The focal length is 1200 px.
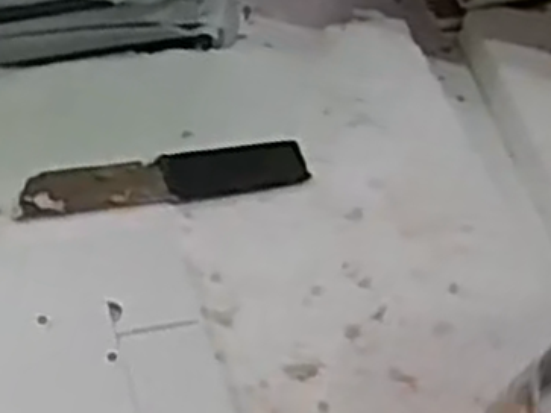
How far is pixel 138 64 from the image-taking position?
1.499 ft

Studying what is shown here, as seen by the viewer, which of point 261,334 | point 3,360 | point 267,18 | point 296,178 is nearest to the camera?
point 3,360

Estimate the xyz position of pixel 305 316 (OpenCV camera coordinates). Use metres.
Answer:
(0.010, 0.036, 0.392)

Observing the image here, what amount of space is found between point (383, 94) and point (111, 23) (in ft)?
0.354

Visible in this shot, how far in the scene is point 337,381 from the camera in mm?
379

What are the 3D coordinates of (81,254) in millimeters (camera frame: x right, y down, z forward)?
(-63, 16, 386)

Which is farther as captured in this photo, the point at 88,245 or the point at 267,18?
the point at 267,18

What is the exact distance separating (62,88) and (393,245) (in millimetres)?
134

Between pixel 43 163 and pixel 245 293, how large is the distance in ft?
0.280

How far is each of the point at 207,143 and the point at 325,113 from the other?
5.0 cm

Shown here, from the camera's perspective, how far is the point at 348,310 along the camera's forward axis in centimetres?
39.7

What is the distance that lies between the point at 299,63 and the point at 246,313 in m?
0.121

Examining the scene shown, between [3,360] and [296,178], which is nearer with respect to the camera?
[3,360]

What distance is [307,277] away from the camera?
402 mm

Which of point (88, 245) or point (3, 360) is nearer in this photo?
point (3, 360)

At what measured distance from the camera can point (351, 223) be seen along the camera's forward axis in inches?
16.54

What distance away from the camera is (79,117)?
1.410 feet

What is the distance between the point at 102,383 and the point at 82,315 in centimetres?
2.5

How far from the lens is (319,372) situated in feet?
1.248

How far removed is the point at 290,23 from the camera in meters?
0.514

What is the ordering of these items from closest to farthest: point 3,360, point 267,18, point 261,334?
point 3,360, point 261,334, point 267,18

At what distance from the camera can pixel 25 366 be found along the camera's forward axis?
13.73 inches

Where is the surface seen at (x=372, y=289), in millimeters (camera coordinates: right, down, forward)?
(32, 27, 403)
